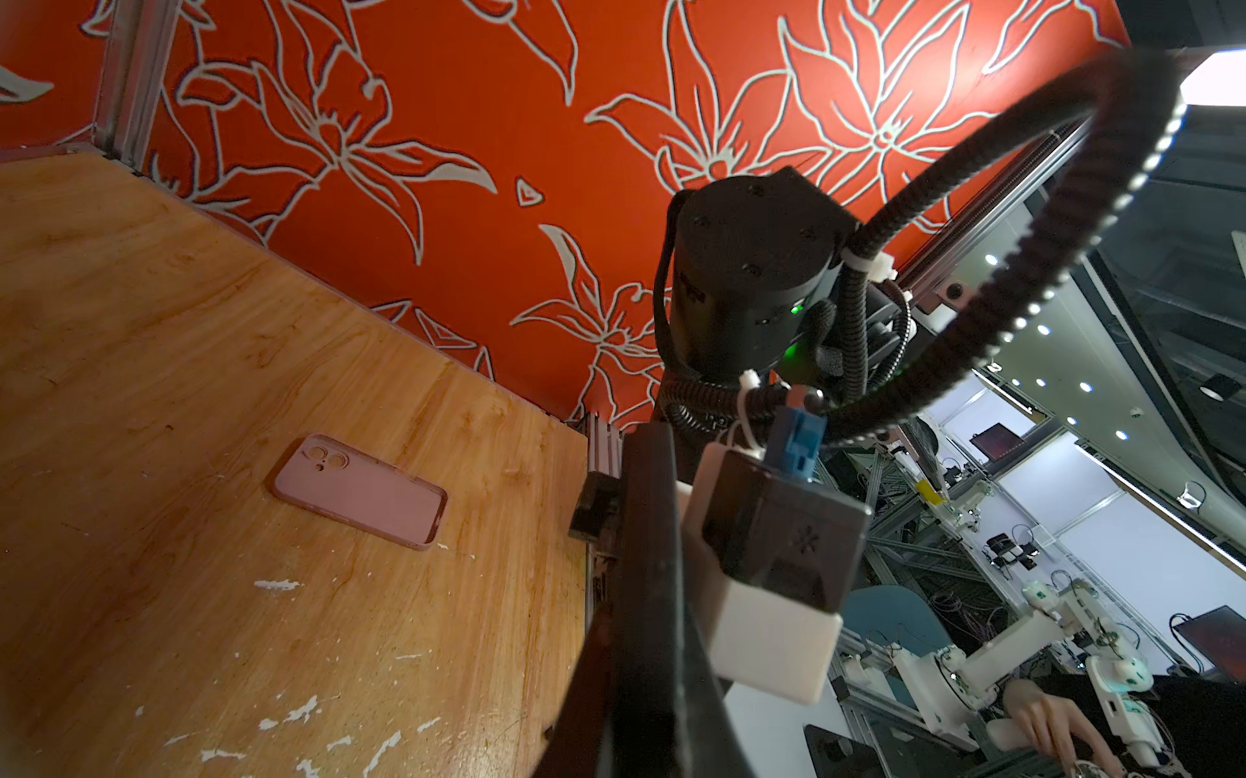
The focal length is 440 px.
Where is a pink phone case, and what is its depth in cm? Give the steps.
Pixel: (361, 497)
Edges: (345, 523), (371, 456)
Size in pixels = √((371 − 345)² + (523 − 456)²) = 72 px
True size ≈ 7.2 cm
Depth = focal length × true size ÷ size in pixels = 440 × 7.2 ÷ 72 = 44.0 cm
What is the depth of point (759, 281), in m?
0.153
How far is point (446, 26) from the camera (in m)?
0.542
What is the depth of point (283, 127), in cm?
57.9
